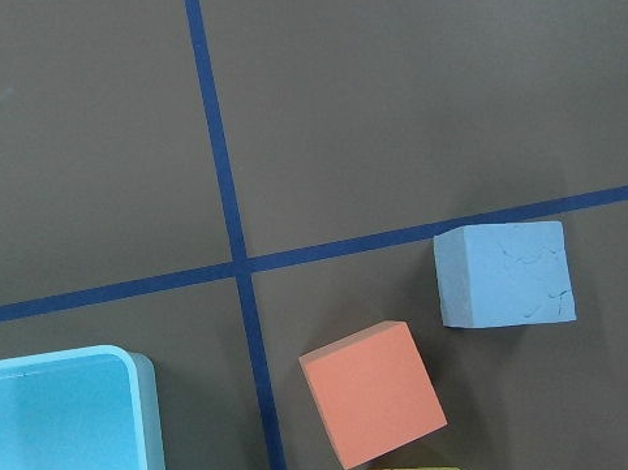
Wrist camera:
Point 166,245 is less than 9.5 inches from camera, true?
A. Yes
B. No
B. No
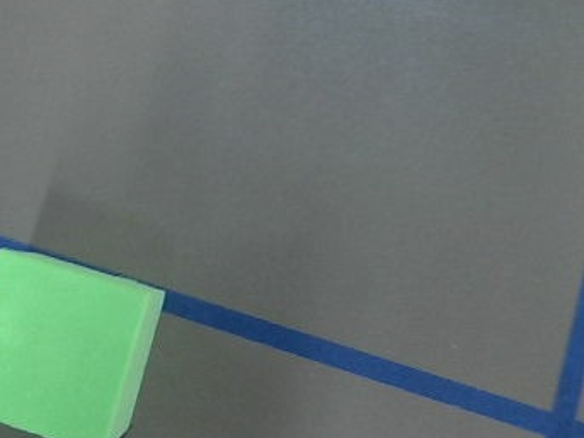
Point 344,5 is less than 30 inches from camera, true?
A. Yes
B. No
A. Yes
